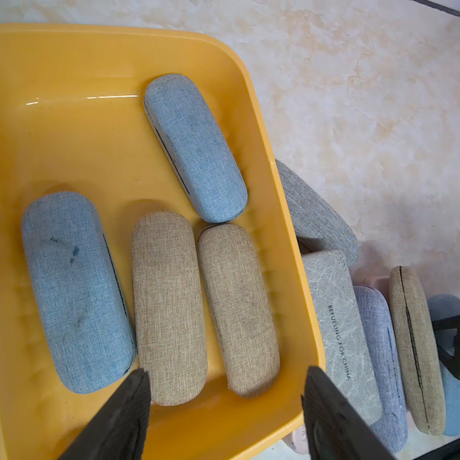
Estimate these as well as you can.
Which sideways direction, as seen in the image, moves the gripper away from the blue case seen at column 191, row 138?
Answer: Right
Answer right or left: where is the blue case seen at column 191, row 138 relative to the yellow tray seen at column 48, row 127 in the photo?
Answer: Right
